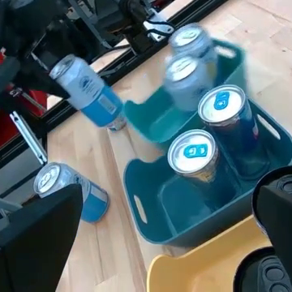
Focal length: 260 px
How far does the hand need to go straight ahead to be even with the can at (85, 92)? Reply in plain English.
31.4 cm in the pointing direction.
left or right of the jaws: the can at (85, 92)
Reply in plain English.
Left for the can at (85, 92).
